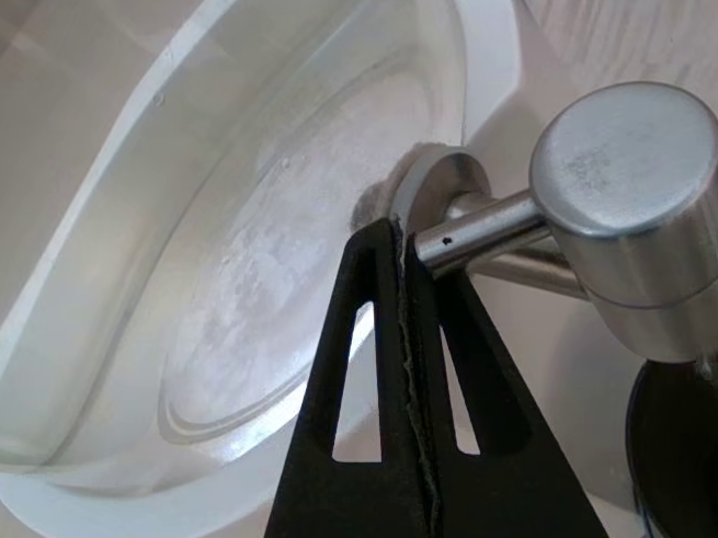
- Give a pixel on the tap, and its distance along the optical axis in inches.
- 641,199, 4 in
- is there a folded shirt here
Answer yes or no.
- no
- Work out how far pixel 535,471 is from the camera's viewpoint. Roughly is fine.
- Pixel 535,471 lies at roughly 3 in from the camera.
